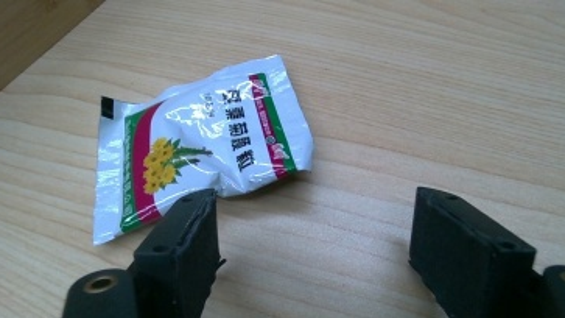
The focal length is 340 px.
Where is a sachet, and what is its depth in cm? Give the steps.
Location: (198, 151)
Endpoints: (97, 172), (298, 102)
Apparent size = √((298 - 97)² + (172 - 102)²) = 213 px
Physical size ≈ 8.1 cm
Distance from the camera = focal length × physical size / apparent size = 340 × 8.1 / 213 = 12.9 cm
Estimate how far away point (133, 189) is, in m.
0.116
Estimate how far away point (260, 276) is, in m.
0.106
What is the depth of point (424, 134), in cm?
13.2
